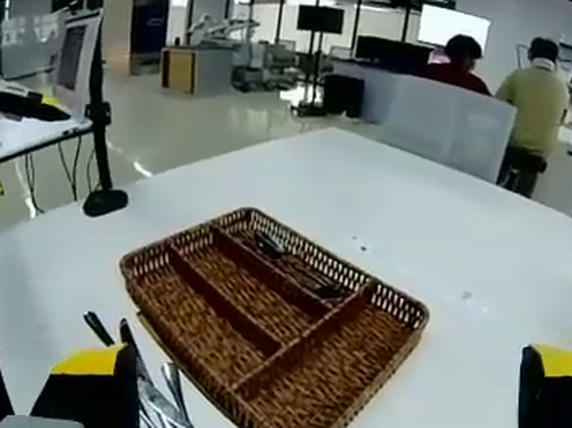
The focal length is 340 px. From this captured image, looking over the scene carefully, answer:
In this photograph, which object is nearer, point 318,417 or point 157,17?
point 318,417

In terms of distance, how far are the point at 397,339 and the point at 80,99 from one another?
2.554ft

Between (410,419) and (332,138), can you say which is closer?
(410,419)

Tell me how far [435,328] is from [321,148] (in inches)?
28.49

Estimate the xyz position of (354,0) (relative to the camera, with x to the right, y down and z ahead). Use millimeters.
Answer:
(1182, -3989, 5451)

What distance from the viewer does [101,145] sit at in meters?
0.841

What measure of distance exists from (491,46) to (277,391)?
585.7 cm

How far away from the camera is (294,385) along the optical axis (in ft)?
1.147

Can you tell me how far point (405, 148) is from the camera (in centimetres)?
115.8

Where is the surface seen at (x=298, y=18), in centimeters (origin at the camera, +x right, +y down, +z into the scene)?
(12.3, -265.8, 415.4)

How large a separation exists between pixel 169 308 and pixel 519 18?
584.8 cm

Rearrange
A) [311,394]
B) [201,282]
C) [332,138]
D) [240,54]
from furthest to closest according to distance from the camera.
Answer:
1. [240,54]
2. [332,138]
3. [201,282]
4. [311,394]

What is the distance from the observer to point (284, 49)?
230.62 inches

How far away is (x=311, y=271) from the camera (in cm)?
52.2

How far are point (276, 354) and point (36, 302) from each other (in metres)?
0.377

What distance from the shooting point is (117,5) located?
211.43 inches

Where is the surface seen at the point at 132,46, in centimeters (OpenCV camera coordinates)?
(-315.2, -328.3, 578.7)

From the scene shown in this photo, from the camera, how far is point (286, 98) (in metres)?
5.599

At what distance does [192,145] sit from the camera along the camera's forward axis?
3405mm

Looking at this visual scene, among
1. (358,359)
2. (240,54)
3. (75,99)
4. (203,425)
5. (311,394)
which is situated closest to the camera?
(203,425)

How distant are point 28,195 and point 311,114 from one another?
3746 mm

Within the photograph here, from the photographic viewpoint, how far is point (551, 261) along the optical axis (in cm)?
57.4

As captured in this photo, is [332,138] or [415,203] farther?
[332,138]
